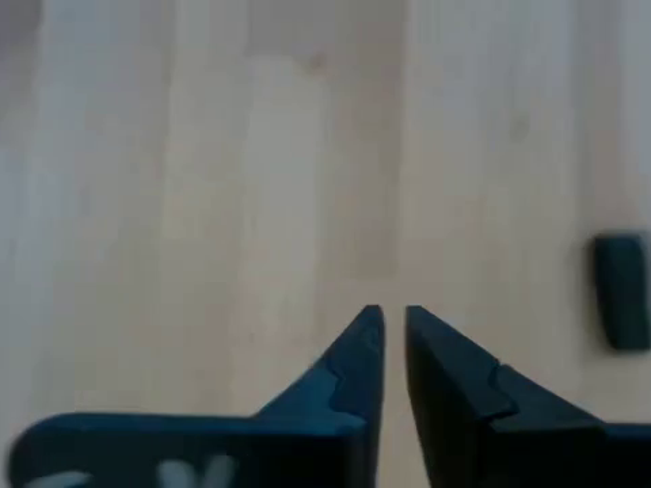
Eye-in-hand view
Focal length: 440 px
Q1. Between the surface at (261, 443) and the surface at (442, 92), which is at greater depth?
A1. the surface at (442, 92)

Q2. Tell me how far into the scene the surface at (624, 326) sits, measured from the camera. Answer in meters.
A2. 0.207m

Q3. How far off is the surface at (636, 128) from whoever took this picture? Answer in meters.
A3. 0.230m

